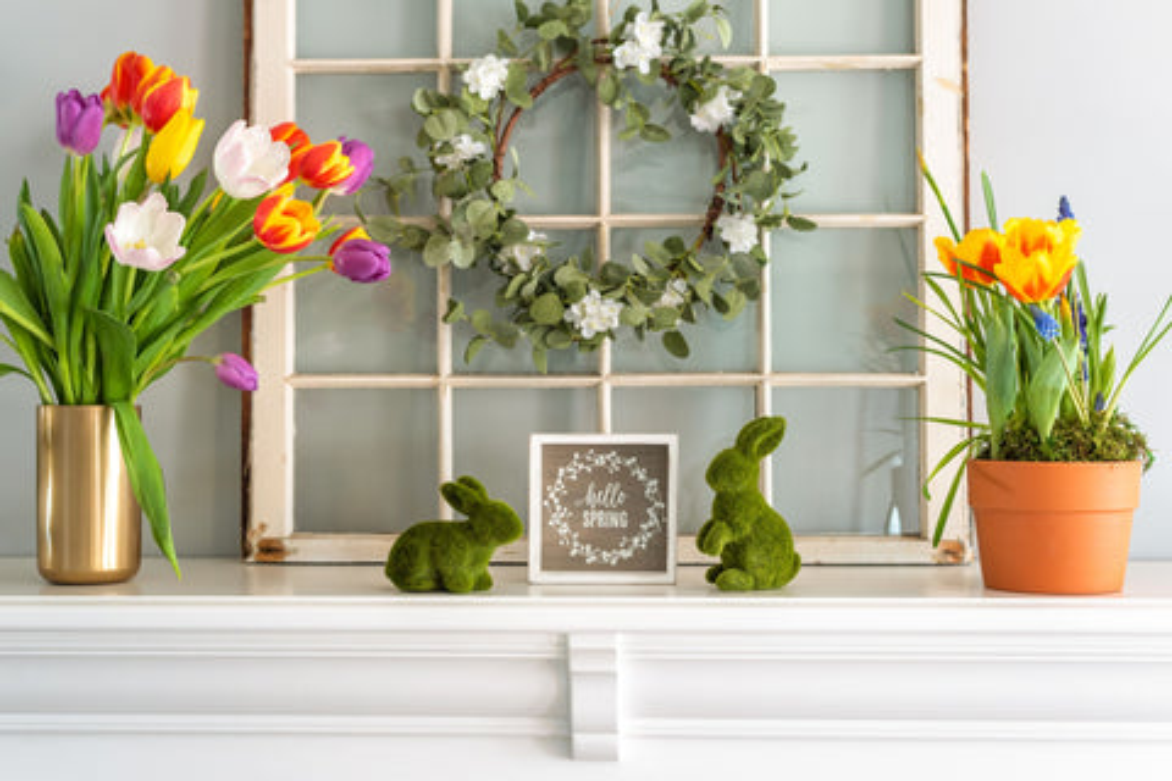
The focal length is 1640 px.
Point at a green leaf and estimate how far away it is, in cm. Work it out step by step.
Pixel: (145, 477)
Edge pixels: (120, 401), (177, 574)
Span in the image = sqrt((177 - 120)**2 + (574 - 401)**2) = 182 px
Physical span ~ 19.0 cm
Distance = focal length * physical span / span in the image = 1640 * 19.0 / 182 = 171.2 cm
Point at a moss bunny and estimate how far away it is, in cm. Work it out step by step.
Pixel: (748, 516)
Edge pixels: (748, 423), (748, 589)
Span in the image = 589 - 423 = 166 px
Physical span ~ 17.4 cm
Distance = focal length * physical span / span in the image = 1640 * 17.4 / 166 = 171.9 cm
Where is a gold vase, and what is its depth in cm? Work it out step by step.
Pixel: (84, 499)
Edge pixels: (72, 406), (96, 582)
Span in the image = sqrt((96 - 72)**2 + (582 - 406)**2) = 178 px
Physical span ~ 18.8 cm
Distance = focal length * physical span / span in the image = 1640 * 18.8 / 178 = 173.2 cm
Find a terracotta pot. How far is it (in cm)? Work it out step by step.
Pixel: (1053, 523)
Edge pixels: (977, 523), (1129, 525)
Span in the image = sqrt((1129 - 977)**2 + (525 - 523)**2) = 152 px
Physical span ~ 15.4 cm
Distance = focal length * physical span / span in the image = 1640 * 15.4 / 152 = 166.2 cm
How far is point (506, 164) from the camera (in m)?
1.95
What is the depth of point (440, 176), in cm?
189.3
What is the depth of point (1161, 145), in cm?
195.8
